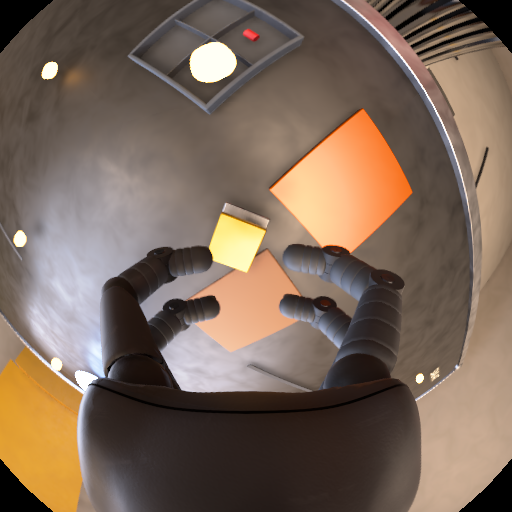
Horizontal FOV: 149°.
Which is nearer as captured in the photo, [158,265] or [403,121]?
[158,265]

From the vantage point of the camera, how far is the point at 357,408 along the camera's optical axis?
2.5cm

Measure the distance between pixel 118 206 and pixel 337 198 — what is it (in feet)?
0.811

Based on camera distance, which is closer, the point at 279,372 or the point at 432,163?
the point at 432,163

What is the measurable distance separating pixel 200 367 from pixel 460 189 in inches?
21.79

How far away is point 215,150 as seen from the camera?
0.561 ft

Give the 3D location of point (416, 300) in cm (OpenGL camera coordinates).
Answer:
(29.6, -8.2, -27.2)

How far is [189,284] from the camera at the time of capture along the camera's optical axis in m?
0.237

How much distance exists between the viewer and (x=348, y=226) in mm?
199

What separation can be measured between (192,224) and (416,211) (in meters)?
0.288

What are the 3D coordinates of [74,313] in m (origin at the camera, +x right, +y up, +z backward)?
(-0.370, -0.117, -0.267)

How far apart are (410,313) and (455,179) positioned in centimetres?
25.6

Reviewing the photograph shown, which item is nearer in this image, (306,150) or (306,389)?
(306,150)

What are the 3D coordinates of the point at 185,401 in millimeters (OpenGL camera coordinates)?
(-14, -28, -29)

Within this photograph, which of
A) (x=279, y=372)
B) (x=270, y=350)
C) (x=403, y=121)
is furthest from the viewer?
(x=279, y=372)

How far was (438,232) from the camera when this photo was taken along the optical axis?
0.214m

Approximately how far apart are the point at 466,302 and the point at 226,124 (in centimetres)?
67.1

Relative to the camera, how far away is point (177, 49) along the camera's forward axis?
11.1cm

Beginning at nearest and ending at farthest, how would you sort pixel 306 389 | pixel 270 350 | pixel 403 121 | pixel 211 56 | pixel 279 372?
1. pixel 211 56
2. pixel 403 121
3. pixel 270 350
4. pixel 279 372
5. pixel 306 389

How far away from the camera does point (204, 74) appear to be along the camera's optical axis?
0.343 ft

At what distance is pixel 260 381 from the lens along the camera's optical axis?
0.347 metres

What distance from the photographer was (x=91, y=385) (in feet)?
0.082

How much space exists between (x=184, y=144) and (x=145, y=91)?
8.5cm
